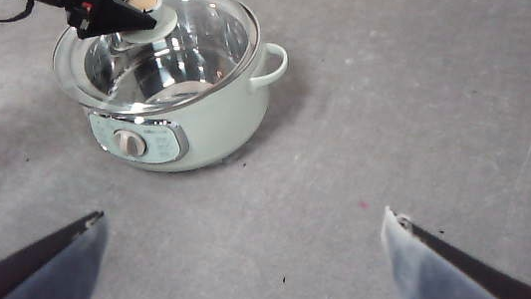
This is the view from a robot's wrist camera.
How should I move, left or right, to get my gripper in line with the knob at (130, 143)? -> To grasp the knob at (130, 143), the jaws have to slide left.
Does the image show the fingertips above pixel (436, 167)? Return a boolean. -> False.
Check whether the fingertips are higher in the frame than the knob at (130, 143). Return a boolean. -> False.
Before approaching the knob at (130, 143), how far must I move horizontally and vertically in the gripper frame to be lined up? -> In gripper coordinates, pointing the fingers straight at the knob at (130, 143) calls for a shift of 5.4 in to the left and 4.6 in down.
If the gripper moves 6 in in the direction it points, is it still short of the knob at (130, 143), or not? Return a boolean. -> true
